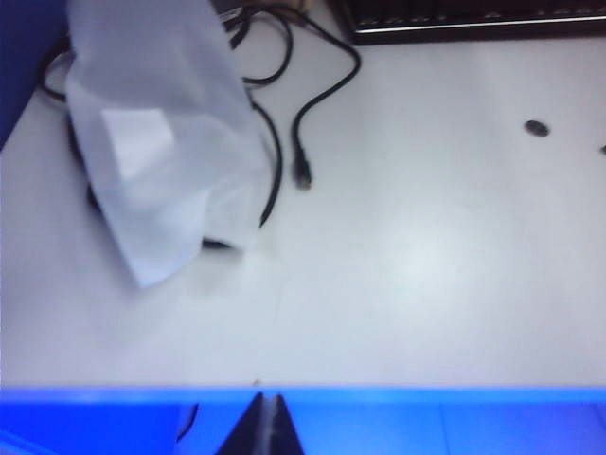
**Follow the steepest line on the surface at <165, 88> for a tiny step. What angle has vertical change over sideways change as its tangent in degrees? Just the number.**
38

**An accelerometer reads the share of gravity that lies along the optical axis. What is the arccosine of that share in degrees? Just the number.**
37

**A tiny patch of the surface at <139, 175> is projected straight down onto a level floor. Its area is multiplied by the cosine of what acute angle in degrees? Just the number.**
8

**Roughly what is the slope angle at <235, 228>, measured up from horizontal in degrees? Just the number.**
25

